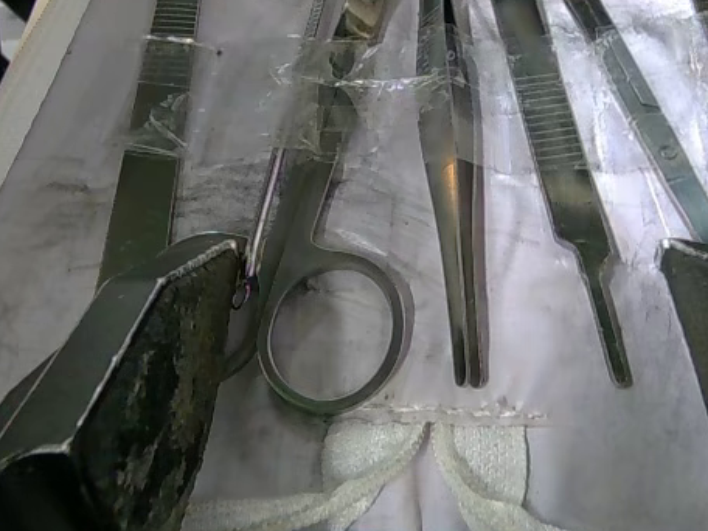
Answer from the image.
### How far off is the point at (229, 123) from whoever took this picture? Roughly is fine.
Looks like 12 centimeters.

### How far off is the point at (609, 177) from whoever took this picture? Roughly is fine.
Looks like 10 centimeters.

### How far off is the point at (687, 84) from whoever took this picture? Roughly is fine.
Looks like 11 centimeters.

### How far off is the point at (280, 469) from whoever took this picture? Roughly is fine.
Looks like 9 centimeters.

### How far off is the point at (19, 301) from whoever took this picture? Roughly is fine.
Looks like 10 centimeters.

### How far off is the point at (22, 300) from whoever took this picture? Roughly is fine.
Looks like 10 centimeters.

